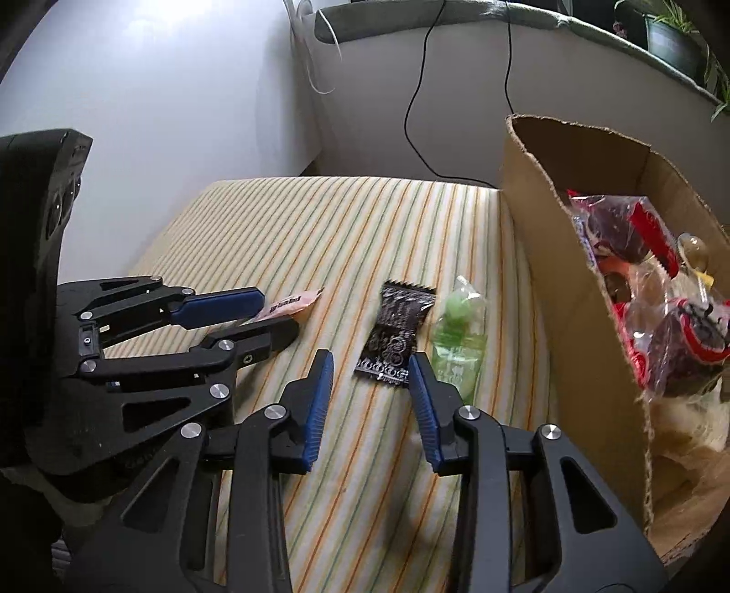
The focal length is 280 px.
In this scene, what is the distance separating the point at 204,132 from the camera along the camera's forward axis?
28.5 cm

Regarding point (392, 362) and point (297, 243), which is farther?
point (297, 243)

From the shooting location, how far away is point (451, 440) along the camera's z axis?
68 mm

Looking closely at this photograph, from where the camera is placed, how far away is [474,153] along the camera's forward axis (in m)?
0.454

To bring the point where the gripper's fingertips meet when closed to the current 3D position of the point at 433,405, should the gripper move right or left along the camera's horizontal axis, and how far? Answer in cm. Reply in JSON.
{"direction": "right", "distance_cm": 2.0}

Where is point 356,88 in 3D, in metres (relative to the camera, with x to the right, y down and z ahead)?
(-0.020, -0.367, 0.424)

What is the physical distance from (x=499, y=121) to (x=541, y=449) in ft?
1.668

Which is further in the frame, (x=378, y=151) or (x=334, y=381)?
(x=378, y=151)

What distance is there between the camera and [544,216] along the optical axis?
0.117m

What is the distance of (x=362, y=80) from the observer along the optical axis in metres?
0.407

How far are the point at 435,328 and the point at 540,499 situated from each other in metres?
0.097

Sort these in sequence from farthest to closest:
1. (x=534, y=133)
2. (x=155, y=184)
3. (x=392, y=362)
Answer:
(x=155, y=184) > (x=534, y=133) > (x=392, y=362)

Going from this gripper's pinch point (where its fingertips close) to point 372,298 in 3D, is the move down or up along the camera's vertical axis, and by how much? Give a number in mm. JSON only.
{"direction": "up", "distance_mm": 31}

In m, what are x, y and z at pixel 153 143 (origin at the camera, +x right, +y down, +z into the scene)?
(-0.247, -0.167, 0.220)

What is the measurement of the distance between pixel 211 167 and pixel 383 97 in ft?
1.050

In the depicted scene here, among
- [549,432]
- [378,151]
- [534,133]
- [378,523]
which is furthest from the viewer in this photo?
[378,151]

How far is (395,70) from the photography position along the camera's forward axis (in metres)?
0.375

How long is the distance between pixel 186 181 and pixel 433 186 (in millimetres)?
298

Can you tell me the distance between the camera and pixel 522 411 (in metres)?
0.107

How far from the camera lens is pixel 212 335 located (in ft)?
0.374

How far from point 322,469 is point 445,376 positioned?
0.071 metres

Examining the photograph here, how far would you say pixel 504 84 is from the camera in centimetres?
33.1

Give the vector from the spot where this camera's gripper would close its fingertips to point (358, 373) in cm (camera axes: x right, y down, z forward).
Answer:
(-0.6, 0.5, 0.4)

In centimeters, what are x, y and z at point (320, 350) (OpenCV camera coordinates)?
(-2.0, 2.6, 11.7)

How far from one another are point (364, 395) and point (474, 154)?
49.1 centimetres

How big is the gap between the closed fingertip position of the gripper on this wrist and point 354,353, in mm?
14

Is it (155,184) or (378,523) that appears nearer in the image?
(378,523)
